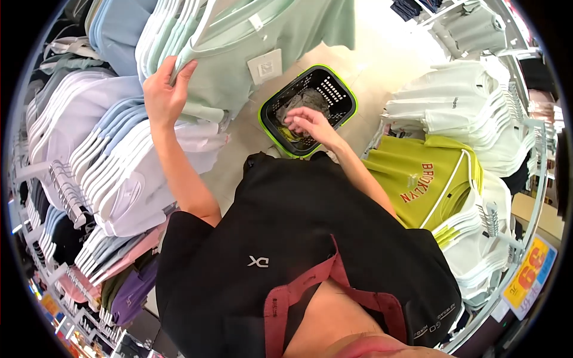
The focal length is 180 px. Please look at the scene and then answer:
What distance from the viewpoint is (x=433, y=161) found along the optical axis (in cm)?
62.7

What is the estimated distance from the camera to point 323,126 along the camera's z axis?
16.59 inches

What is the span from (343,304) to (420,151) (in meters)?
0.855

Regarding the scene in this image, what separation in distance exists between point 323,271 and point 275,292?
0.208 ft

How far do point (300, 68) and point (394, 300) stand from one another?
1791 millimetres

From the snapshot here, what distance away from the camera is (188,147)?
1.614ft

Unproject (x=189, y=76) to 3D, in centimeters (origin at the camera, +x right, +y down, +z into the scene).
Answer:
(-14.0, -13.9, 19.9)

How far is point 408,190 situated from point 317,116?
563 millimetres

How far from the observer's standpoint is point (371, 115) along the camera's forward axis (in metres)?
1.469

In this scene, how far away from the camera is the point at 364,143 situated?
4.950 ft

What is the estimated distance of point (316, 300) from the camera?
0.162 m

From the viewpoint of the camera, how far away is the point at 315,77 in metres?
1.207

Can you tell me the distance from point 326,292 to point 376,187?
30.5 cm

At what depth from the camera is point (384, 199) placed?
39.6 cm

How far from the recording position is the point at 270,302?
0.127m

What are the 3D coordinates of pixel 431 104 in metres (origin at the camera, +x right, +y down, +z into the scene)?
(0.757, -0.386, 0.712)

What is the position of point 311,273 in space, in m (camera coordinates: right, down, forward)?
(0.022, 0.100, 0.168)
